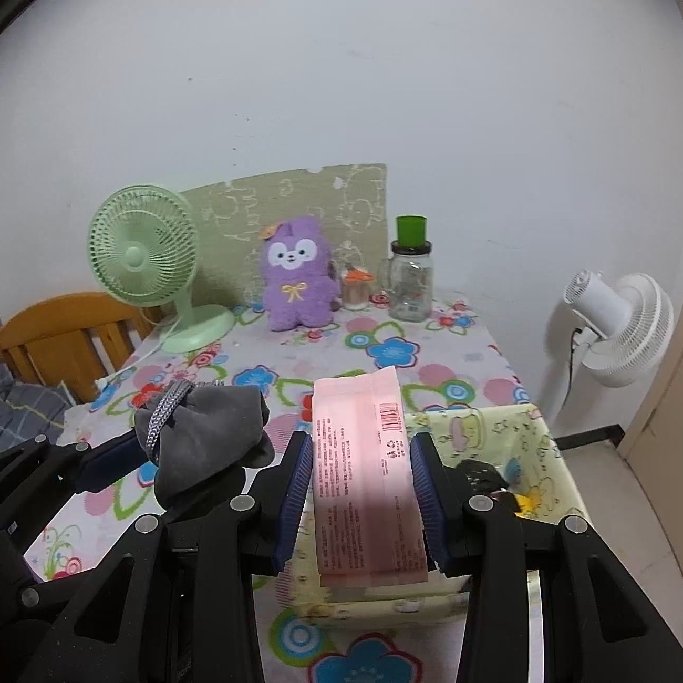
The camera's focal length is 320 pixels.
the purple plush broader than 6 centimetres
yes
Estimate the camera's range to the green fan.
about 38.5 centimetres
